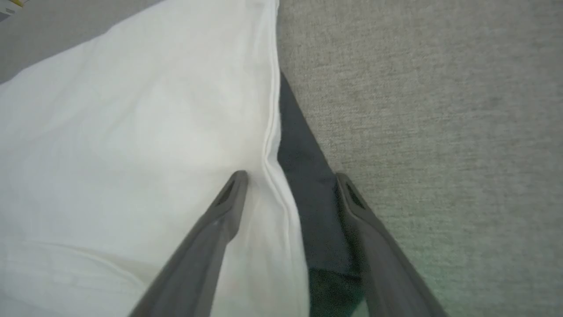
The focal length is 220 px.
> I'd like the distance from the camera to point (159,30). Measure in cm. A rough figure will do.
14 centimetres
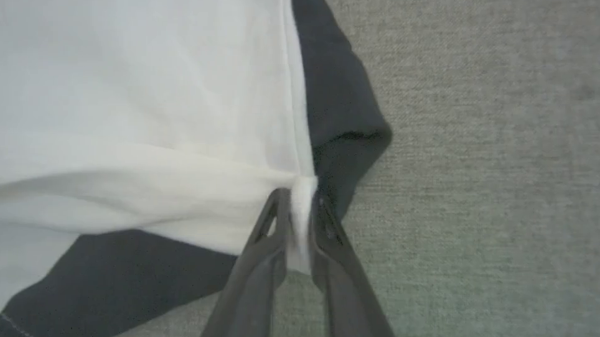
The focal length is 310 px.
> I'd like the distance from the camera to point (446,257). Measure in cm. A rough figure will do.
10 centimetres
